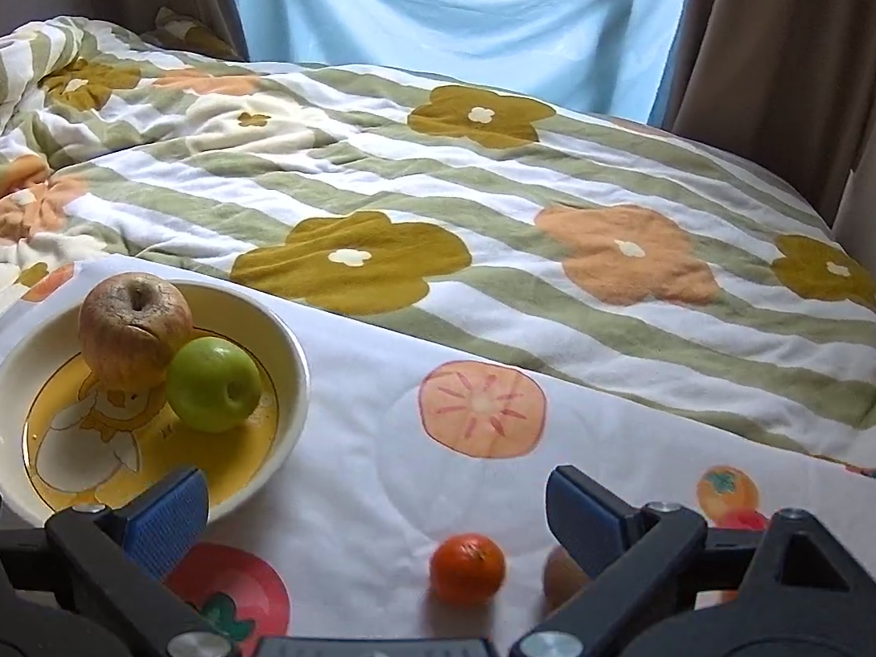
In this image, the depth of the plate is roughly 0.325 m.
A grasp on the green apple requires a jaw opening of about 0.053 m.
Seen from the camera, the green apple lies at a depth of 0.314 m.
